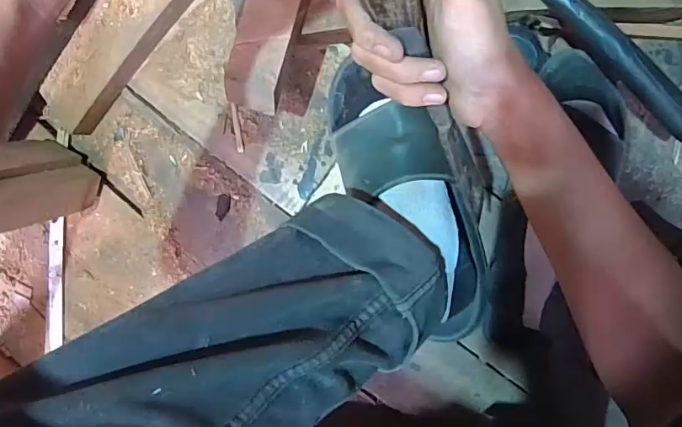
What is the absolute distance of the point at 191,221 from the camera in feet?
1.817

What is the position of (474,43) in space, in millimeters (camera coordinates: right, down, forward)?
(69, -86, 248)

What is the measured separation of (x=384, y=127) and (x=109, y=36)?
325mm

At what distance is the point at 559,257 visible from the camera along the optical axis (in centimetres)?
28.9

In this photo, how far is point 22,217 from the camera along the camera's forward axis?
0.435 meters

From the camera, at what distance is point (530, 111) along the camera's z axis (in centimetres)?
26.5

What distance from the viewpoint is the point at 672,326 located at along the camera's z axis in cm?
24.9

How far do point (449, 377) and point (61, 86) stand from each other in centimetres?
54.3

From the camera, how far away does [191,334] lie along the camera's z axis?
0.292m

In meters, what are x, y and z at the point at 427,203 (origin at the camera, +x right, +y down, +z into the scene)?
(0.069, -0.008, 0.411)

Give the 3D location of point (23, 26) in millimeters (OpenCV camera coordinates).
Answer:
(-137, -80, 183)

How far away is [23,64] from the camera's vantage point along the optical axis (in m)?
0.196

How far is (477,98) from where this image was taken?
27.9cm

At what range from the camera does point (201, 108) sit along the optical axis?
21.09 inches
